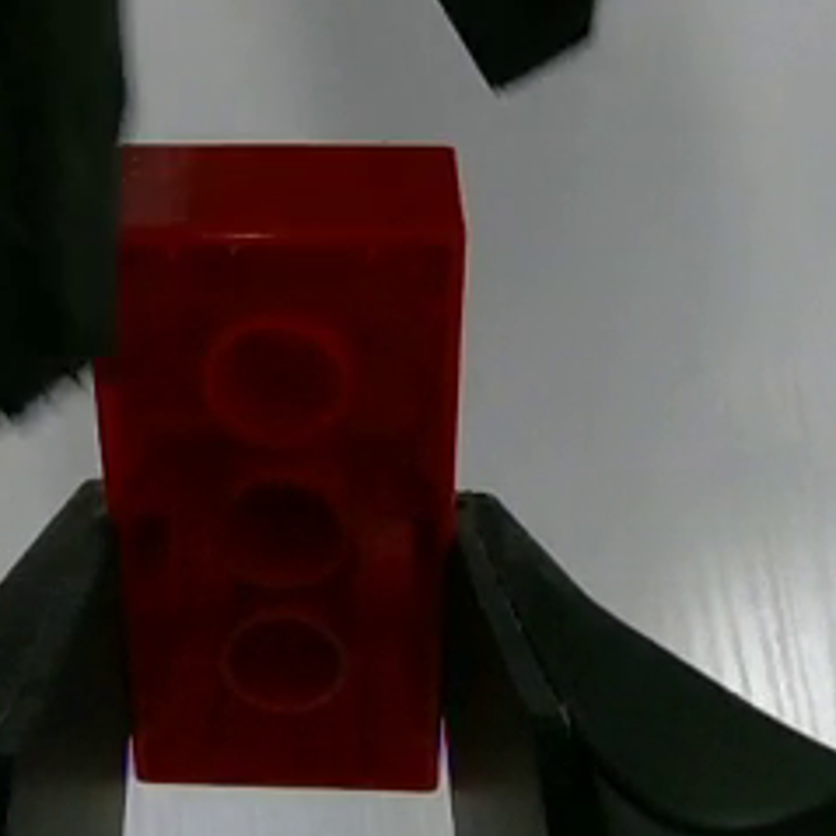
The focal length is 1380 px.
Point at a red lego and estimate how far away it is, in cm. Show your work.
Pixel: (278, 390)
Edge pixels: (106, 457), (452, 470)
Size in pixels = √((452 − 106)² + (470 − 457)²) = 346 px
Physical size ≈ 3.1 cm
Depth = focal length × physical size ÷ size in pixels = 1380 × 3.1 ÷ 346 = 12.4 cm
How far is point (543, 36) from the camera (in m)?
0.156
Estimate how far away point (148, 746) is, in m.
0.139
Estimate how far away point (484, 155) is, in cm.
35.5
